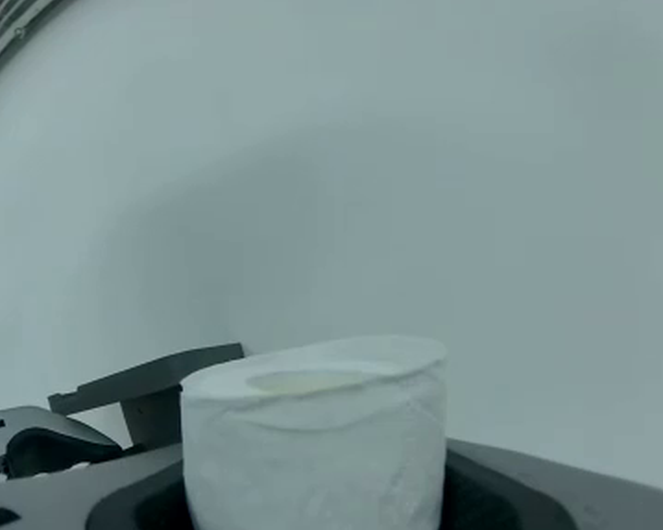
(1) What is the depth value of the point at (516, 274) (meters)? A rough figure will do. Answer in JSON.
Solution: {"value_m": 0.23}
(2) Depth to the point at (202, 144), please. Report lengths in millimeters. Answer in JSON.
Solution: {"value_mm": 296}
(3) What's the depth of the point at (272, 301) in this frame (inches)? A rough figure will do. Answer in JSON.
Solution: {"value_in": 10}
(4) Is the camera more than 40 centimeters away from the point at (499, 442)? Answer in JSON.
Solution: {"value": false}
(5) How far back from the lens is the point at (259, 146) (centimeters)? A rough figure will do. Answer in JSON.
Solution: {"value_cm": 29}
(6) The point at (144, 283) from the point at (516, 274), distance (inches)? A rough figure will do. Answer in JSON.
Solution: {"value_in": 15}
